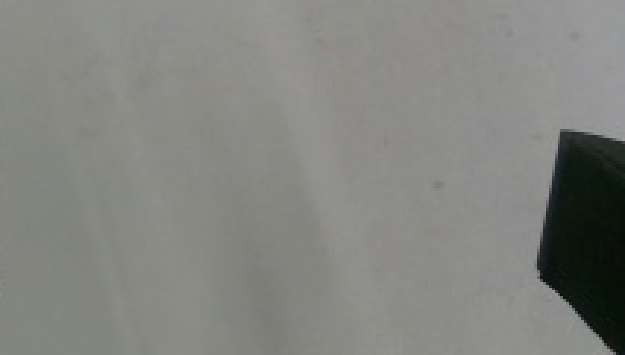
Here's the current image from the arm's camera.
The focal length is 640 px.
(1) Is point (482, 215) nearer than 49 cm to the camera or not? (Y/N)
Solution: Y.
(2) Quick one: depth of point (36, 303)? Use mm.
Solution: 192 mm.
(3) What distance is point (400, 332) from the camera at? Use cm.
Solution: 20.8 cm.
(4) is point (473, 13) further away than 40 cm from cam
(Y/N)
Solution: N.
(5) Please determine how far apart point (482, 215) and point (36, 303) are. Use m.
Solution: 0.141 m.
